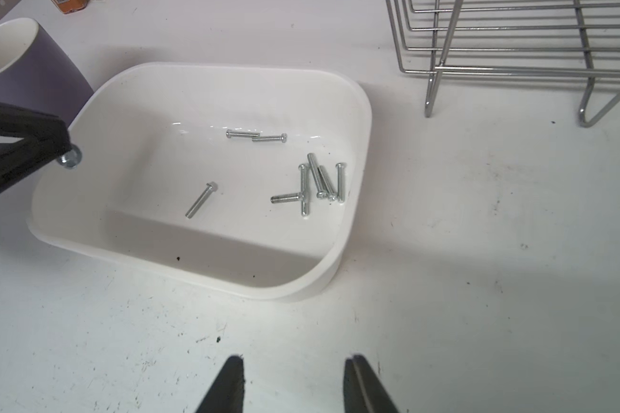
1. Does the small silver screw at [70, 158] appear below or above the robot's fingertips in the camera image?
Above
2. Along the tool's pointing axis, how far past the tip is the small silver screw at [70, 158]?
7.8 cm
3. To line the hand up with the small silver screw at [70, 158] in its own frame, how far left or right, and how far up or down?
Left by 10.6 cm; up by 3.2 cm
